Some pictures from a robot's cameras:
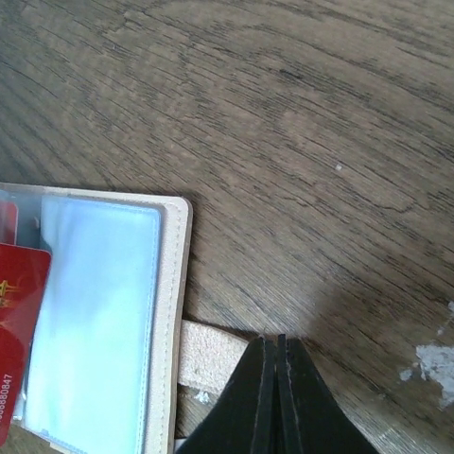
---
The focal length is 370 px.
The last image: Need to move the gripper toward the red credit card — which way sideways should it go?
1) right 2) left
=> 2
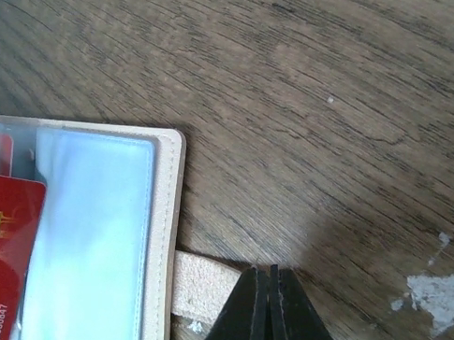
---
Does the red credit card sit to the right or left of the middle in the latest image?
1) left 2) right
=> 1
